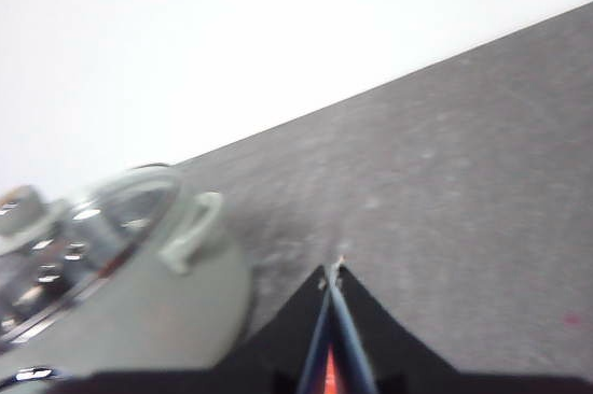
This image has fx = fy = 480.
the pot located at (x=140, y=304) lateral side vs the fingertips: Left
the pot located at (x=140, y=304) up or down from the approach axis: Down
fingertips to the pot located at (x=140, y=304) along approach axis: 16.9 centimetres
